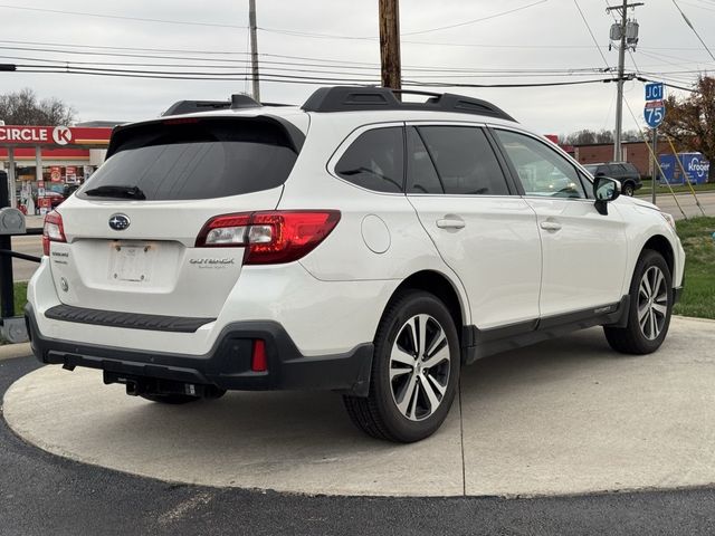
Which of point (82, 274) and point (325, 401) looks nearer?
point (82, 274)

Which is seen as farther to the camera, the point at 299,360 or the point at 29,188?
the point at 29,188

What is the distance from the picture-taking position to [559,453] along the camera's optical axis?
3.94m

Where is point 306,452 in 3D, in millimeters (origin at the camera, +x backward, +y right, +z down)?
(-4105, -271, 986)

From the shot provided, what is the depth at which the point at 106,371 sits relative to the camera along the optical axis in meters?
3.85

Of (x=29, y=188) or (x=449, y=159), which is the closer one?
(x=449, y=159)

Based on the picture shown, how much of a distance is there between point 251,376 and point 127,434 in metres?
1.48

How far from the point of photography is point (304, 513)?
3.37 metres

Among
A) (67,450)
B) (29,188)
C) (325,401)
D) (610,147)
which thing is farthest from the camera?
(610,147)

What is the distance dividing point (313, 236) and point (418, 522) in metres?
1.34

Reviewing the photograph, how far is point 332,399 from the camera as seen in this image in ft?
16.8

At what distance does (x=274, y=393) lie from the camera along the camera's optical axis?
5.30 m

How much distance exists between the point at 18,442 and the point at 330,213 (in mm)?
2373

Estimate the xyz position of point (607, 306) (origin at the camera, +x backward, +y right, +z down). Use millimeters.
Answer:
(-5637, 1828, 282)

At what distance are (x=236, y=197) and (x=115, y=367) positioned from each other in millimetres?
1037

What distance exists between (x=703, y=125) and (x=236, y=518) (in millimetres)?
57577

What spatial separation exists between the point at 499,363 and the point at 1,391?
3740 mm

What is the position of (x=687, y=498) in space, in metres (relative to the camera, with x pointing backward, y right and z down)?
(-3.44, 1.48, 1.03)

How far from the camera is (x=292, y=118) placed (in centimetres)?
385

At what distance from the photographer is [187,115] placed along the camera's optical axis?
13.4 ft

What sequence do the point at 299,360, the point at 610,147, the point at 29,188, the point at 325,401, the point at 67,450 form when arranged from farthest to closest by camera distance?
the point at 610,147, the point at 29,188, the point at 325,401, the point at 67,450, the point at 299,360

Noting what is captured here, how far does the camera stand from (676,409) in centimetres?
464

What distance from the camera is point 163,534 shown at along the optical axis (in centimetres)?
321
